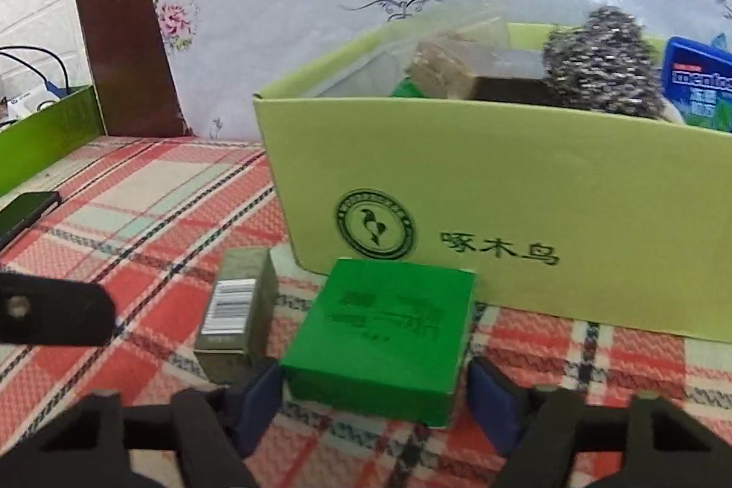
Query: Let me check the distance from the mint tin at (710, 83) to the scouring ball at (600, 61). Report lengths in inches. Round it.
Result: roughly 3 in
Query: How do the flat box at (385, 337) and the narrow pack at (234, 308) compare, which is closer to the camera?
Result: The flat box, it seems.
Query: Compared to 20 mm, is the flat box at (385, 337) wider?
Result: yes
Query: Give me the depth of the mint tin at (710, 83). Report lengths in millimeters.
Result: Looks like 169 mm.
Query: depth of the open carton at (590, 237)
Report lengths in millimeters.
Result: It's about 152 mm away.
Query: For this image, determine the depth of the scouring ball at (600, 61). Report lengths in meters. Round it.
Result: Roughly 0.14 m.
